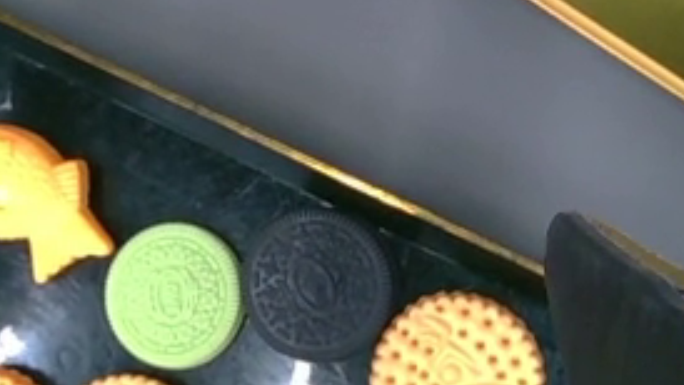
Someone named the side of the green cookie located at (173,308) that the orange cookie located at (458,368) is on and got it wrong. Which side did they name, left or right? left
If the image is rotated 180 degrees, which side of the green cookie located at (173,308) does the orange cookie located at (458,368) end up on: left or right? left
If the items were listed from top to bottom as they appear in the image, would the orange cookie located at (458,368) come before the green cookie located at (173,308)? no
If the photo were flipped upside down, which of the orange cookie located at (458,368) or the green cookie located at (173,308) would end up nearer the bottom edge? the green cookie
